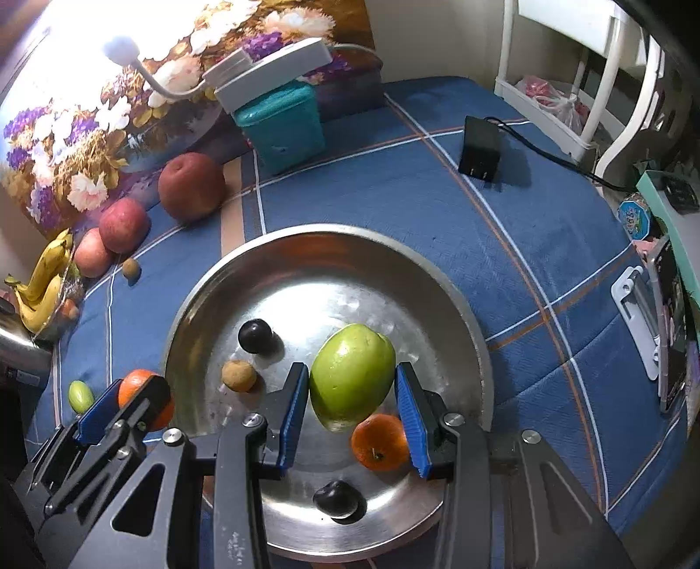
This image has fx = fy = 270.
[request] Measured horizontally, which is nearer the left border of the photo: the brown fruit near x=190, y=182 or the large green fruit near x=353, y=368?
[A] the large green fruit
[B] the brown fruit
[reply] [B] the brown fruit
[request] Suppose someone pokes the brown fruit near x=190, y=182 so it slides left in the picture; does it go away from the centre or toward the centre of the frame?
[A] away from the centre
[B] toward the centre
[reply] [A] away from the centre
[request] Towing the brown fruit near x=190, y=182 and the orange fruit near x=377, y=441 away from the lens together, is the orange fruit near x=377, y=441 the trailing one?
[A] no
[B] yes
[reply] [B] yes
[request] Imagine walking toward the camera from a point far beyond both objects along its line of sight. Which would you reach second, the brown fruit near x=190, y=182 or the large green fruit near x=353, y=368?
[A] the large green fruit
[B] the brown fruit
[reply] [A] the large green fruit
